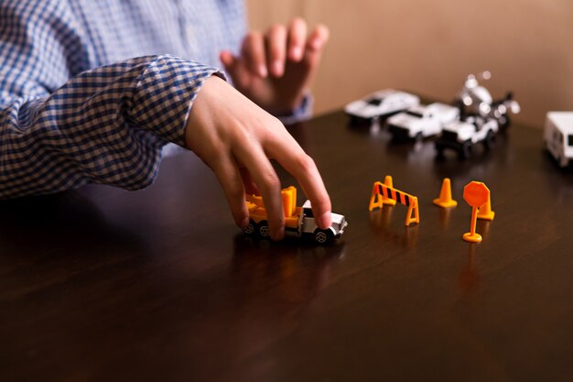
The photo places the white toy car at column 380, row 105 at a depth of 94 cm.
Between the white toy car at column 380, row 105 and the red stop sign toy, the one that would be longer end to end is the white toy car.
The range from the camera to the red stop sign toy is 67 cm.
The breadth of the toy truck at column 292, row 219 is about 3 cm.
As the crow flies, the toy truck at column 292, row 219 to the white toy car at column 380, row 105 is 31 cm.
